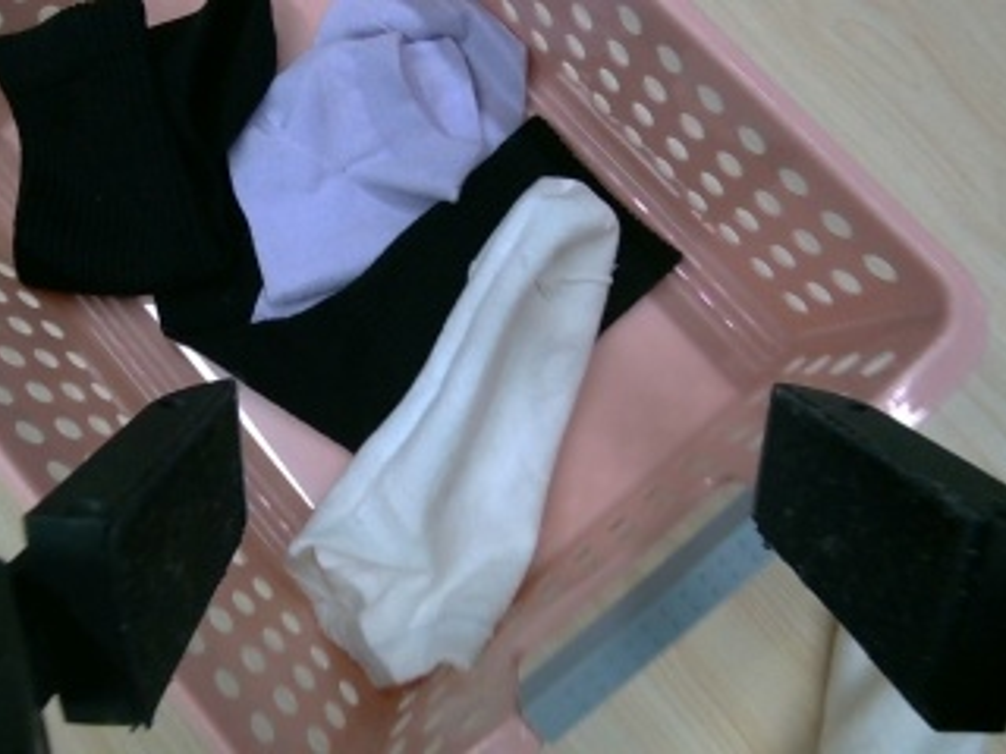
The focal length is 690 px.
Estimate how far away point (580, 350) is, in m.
0.23
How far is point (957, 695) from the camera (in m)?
0.07
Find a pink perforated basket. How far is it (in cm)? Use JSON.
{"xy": [815, 296], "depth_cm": 20.0}
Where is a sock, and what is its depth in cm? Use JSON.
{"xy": [410, 554], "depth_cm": 21.8}
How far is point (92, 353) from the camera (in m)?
0.25
